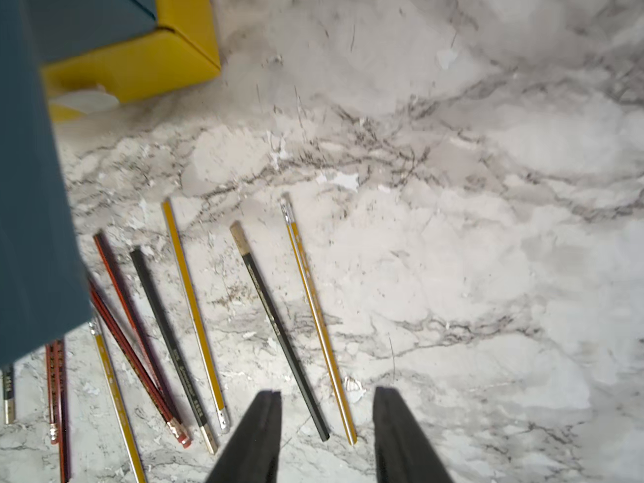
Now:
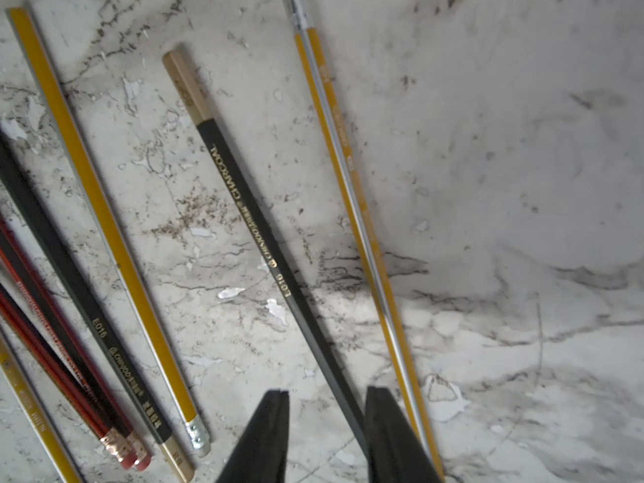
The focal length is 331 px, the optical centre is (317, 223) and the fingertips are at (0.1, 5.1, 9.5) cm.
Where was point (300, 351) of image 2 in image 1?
[283, 366]
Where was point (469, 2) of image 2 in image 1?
[351, 216]
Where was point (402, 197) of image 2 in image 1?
[330, 289]
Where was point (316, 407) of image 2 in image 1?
[291, 398]
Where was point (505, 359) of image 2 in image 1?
[379, 366]
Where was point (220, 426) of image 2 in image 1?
[236, 415]
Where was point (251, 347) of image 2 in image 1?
[258, 364]
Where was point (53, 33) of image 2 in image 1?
[178, 210]
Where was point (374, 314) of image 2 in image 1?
[319, 344]
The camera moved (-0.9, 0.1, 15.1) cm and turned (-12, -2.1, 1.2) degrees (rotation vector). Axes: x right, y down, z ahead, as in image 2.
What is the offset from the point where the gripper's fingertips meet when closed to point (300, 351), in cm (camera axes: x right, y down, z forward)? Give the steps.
Match in image 1: (283, 366)
Lens distortion: small, but non-square pixels can throw off triangulation
Depth by eye: about 13.8 cm
Right of the camera: about -0.7 cm
Down from the camera: about 5.0 cm
From the fingertips = (right, down, depth) - fingertips = (-0.7, 5.0, 13.8) - (0.1, 5.1, 9.5) = (-0.8, -0.1, 4.3) cm
Would closing now pinch that exact spot? no
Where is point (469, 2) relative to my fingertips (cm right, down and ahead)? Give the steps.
Match in image 1: (351, 216)
Lens distortion: small, but non-square pixels can throw off triangulation
Depth by eye: about 9.5 cm
Right of the camera: about 4.3 cm
Down from the camera: about -5.9 cm
From the fingertips = (right, down, depth) - fingertips = (4.3, -5.9, 9.5) - (0.1, 5.1, 9.5) = (4.2, -11.0, 0.0) cm
Would closing now pinch that exact spot? no
